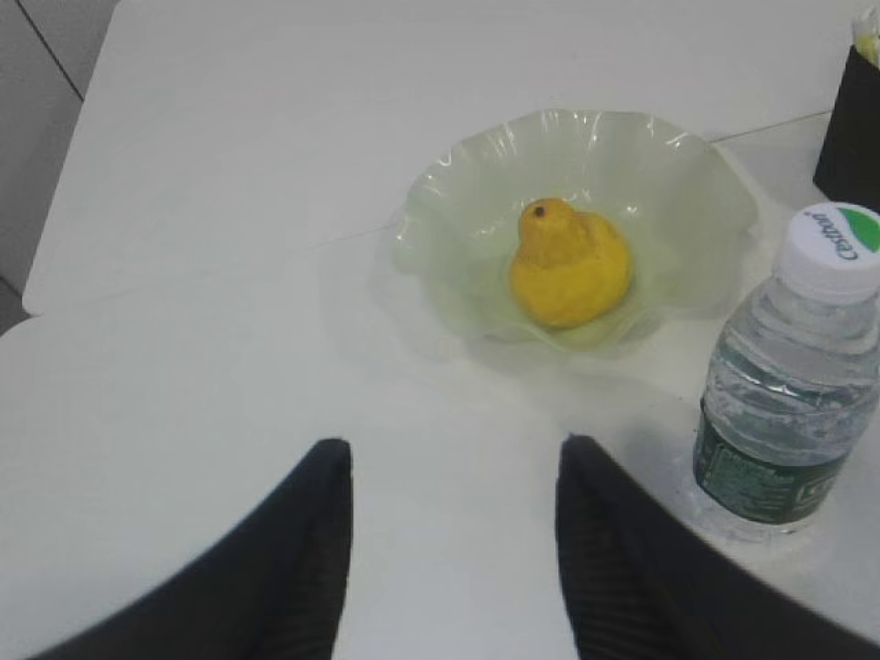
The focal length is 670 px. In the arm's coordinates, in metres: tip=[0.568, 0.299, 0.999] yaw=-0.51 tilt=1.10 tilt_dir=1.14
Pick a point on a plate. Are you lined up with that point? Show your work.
Plate: pixel (689, 179)
Spot straight below the gripper: below the image
Gap right in the image ≈ 0.133 m
Gap up in the image ≈ 0.307 m
Image right, in the arm's axes = (cos(yaw), sin(yaw)) = (cos(-0.51), sin(-0.51)) = (0.873, -0.488)
Image up, in the arm's axes = (-sin(yaw), cos(yaw)) = (0.488, 0.873)
Move = gap right × image right + gap up × image up = 0.133 × (0.873, -0.488) + 0.307 × (0.488, 0.873) = (0.266, 0.203) m
Target = tip + move = (0.568, 0.299) + (0.266, 0.203) = (0.834, 0.502) m
Distance to move = √(0.266² + 0.203²) = 0.335 m
Lined up (within 0.02 m)? 0.335 ≥ 0.02, so no
